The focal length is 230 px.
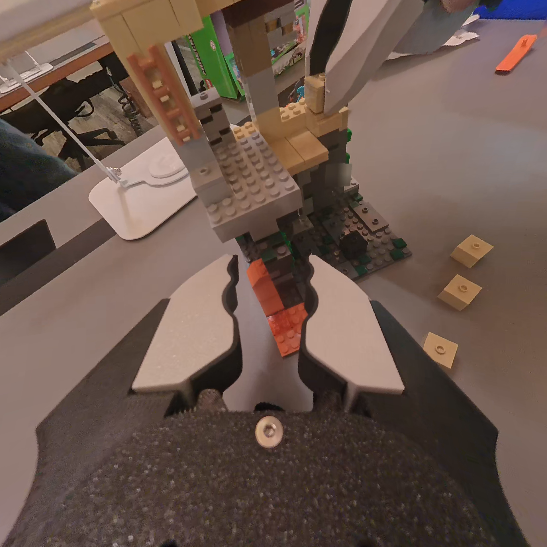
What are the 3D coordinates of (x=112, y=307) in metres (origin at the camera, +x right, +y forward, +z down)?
(-0.158, 0.225, 0.034)

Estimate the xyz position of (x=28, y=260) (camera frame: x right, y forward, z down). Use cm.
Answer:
(-31.0, 29.0, -1.6)

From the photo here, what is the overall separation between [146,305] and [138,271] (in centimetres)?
4.7

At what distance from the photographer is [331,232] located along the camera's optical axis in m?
0.21

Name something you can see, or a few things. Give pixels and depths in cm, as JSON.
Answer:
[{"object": "orange brick separator", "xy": [516, 53], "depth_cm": 28.2}, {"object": "tall lego model", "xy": [254, 183], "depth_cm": 12.3}, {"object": "orange steps", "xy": [260, 284], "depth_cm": 14.9}, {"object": "green box", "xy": [213, 59], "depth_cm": 35.6}]

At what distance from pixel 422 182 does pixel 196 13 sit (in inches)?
8.79

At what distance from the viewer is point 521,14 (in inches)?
13.07

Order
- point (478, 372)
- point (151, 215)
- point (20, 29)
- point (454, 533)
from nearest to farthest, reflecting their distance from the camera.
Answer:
point (454, 533), point (478, 372), point (20, 29), point (151, 215)

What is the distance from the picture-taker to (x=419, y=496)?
4.1 centimetres

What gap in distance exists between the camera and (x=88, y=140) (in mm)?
1769

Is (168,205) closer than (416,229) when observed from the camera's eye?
No

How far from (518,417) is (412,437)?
0.445 feet

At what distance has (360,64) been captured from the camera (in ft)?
0.35

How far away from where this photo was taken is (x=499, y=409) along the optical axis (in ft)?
0.43

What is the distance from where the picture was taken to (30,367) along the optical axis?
0.21 meters

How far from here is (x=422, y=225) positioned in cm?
20.0

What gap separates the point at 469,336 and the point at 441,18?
0.567 ft
